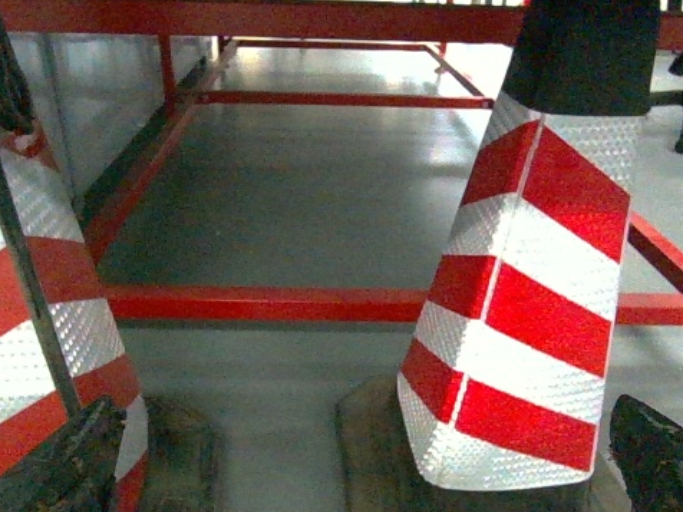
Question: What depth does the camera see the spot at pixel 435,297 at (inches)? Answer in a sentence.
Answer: The spot at pixel 435,297 has a depth from the camera of 26.5 inches.

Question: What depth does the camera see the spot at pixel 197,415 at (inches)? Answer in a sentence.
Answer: The spot at pixel 197,415 has a depth from the camera of 31.3 inches.

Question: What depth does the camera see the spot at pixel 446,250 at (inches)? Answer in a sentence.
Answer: The spot at pixel 446,250 has a depth from the camera of 26.0 inches.

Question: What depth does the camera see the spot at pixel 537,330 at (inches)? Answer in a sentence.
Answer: The spot at pixel 537,330 has a depth from the camera of 22.5 inches.

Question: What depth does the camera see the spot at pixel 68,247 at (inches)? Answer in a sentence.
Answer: The spot at pixel 68,247 has a depth from the camera of 19.9 inches.

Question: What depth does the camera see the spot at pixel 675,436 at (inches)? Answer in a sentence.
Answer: The spot at pixel 675,436 has a depth from the camera of 3.4 inches.

